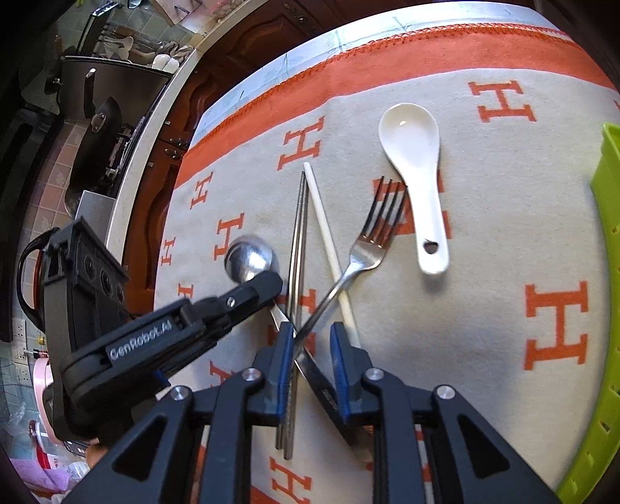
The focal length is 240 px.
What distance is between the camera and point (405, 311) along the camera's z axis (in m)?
0.122

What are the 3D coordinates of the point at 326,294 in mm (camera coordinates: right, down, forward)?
(10, 17, 149)

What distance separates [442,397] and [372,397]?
0.084ft

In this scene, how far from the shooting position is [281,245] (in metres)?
0.183

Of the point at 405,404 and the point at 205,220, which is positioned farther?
the point at 205,220

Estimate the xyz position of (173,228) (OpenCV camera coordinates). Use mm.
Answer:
(-218, -62, 329)

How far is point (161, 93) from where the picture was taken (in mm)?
450

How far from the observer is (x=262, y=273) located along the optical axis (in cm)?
15.7

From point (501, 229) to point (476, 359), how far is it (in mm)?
70

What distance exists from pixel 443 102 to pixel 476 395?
188 millimetres

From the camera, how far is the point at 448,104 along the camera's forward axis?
118 mm

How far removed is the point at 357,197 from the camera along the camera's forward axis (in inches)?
5.94

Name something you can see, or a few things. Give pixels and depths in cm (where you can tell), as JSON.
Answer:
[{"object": "pale chopstick", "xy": [325, 229], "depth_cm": 16.0}, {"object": "steel chopsticks", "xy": [298, 240], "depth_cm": 17.3}, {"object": "tabletop", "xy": [333, 35]}, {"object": "green utensil tray", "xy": [614, 271]}, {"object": "white ceramic spoon", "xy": [419, 170], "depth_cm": 12.1}]

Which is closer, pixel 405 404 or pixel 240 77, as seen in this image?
pixel 405 404

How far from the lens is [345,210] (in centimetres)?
15.5

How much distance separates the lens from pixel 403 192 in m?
0.132

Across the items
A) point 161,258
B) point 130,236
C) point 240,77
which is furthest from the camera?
point 240,77

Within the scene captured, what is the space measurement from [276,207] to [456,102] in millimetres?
169
